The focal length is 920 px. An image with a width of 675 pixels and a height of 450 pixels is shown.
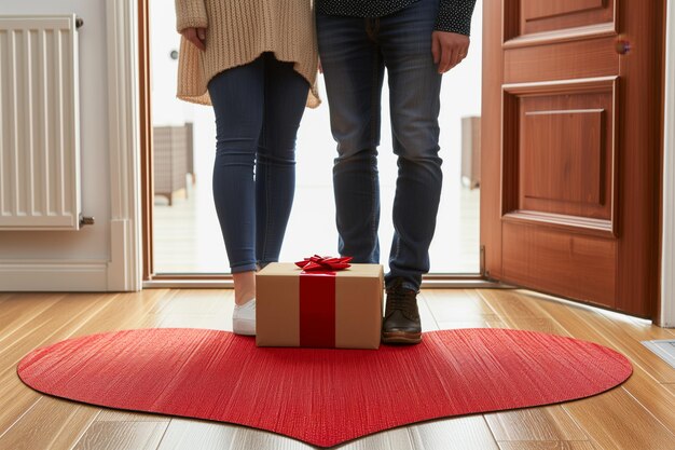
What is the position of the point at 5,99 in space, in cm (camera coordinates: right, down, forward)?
(-96, -36, 267)

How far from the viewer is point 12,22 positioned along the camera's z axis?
2635 millimetres

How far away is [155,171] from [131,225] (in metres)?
3.26

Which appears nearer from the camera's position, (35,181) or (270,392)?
(270,392)

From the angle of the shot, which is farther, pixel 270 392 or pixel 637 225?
pixel 637 225

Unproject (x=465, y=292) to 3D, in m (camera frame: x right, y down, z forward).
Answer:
(0.37, 0.20, 2.68)

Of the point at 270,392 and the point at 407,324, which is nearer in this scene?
the point at 270,392

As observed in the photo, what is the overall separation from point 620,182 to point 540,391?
877 mm

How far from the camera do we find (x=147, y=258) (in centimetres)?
281

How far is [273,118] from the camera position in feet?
6.97

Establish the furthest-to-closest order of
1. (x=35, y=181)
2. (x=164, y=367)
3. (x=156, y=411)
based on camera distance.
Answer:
(x=35, y=181) → (x=164, y=367) → (x=156, y=411)

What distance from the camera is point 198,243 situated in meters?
4.08

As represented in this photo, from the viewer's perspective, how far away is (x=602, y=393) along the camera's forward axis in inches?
63.2

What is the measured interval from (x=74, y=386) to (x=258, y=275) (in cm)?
44

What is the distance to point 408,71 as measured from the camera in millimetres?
1958

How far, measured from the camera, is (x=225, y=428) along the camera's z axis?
4.61 ft

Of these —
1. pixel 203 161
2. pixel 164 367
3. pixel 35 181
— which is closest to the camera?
pixel 164 367

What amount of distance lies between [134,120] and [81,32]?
11.7 inches

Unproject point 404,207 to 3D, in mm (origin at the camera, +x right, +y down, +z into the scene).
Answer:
(149, -38, 2033)

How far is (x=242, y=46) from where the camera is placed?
6.51 feet

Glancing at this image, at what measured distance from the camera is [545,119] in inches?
100

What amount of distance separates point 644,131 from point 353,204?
0.75 m

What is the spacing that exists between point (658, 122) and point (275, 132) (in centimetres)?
92
